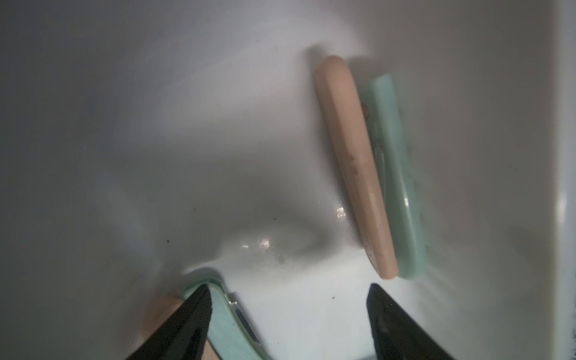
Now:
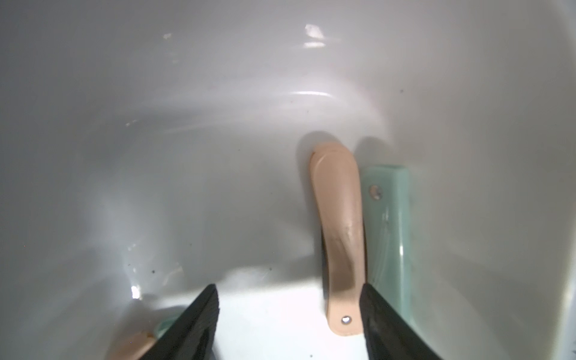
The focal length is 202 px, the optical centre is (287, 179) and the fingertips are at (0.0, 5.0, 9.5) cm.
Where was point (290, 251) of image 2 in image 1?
[295, 193]
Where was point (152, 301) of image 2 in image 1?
[173, 268]
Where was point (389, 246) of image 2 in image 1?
[386, 166]
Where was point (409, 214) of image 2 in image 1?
[401, 126]
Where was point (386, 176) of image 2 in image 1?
[367, 91]
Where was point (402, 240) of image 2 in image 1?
[398, 156]
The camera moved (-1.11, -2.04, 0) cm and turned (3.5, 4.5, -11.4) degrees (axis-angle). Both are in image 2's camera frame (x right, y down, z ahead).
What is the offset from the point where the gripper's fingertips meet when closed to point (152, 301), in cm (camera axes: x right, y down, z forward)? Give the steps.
In image 1: (173, 268)
Lens distortion: small
With the camera's turn undone = (173, 268) rotated by (-3.5, -4.5, 11.4) degrees = (129, 260)
Shift in y = 260 - 301 = -41 px
Pixels from centre = 260 - 179 = 81 px
Depth = (focal length × move down - pixels from centre × move ahead) / shift = (202 × (-2.04) - 81 × 0) / (-41) = (-412.08 - 0) / (-41) = -412.08 / (-41) = 10.1 cm
Right of the camera ≈ -6.8 cm
Down from the camera ≈ 5.8 cm
Offset = (right, down, depth) - fingertips = (-6.8, 5.8, 10.1) - (0.0, 5.0, 9.5) = (-6.8, 0.8, 0.6) cm
If I closed now, would that point be between the fingertips? no
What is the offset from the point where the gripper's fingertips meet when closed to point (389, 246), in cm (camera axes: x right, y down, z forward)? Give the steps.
In image 1: (386, 166)
Lens distortion: small, but non-square pixels can throw off triangulation
Depth ≈ 9.5 cm
Right of the camera ≈ 4.8 cm
Down from the camera ≈ 3.0 cm
Offset = (right, down, depth) - fingertips = (4.8, 3.0, 9.5) - (0.0, 5.0, 9.5) = (4.8, -2.0, 0.0) cm
If I closed now, would that point be between the fingertips? no
